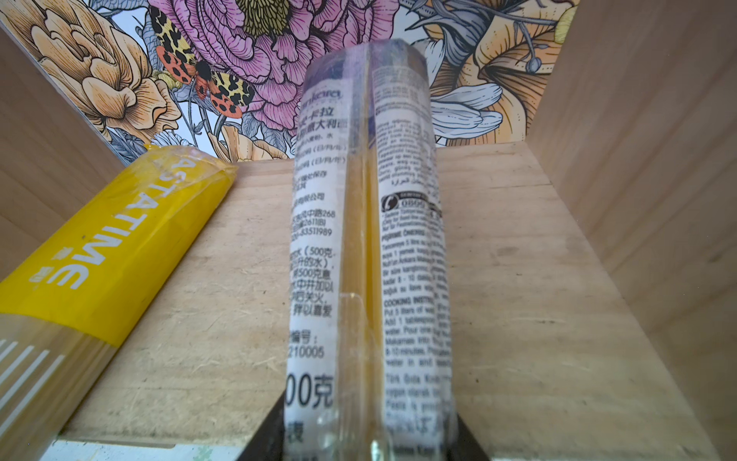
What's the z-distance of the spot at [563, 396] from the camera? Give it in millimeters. The depth is 110 millimeters.
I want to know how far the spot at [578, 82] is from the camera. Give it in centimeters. That's 15.6 centimeters.
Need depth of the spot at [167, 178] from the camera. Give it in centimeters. About 18.7 centimeters from the camera.
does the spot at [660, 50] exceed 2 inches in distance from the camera Yes
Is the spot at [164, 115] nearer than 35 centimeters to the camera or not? No
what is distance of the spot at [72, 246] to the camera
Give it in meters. Estimated at 0.147 meters.
